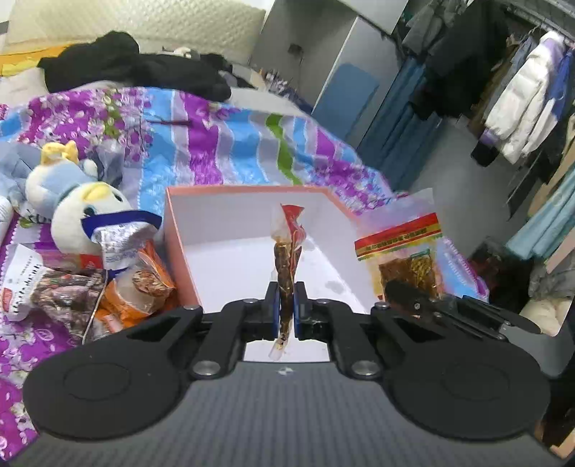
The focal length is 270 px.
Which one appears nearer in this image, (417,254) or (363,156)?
(417,254)

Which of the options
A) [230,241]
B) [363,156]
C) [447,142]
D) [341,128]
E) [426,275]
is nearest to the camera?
[426,275]

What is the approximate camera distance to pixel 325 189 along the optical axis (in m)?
0.521

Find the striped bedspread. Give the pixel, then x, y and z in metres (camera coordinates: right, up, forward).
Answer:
(234,143), at (-0.136, 0.211, 0.659)

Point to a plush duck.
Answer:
(83, 212)

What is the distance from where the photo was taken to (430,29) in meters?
1.033

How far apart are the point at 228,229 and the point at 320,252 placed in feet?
0.648

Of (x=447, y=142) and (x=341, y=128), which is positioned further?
(x=447, y=142)

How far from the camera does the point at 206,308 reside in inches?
14.24

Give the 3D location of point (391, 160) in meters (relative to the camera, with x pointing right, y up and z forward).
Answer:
(0.934, 0.584, 2.234)

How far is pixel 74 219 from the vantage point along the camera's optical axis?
0.269m

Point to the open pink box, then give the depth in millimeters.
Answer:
(172, 230), 309 millimeters

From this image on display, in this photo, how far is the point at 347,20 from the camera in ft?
4.785

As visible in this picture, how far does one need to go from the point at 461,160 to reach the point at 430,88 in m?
0.987

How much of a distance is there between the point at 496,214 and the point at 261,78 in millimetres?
1966

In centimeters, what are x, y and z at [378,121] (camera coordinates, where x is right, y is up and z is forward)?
(84.3, 96.9, 225.9)

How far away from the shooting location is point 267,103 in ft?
3.200

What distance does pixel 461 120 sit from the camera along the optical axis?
1.705m

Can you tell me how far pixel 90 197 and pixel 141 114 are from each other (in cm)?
32.4

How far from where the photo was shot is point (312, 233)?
568 mm

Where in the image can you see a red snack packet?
[287, 251]
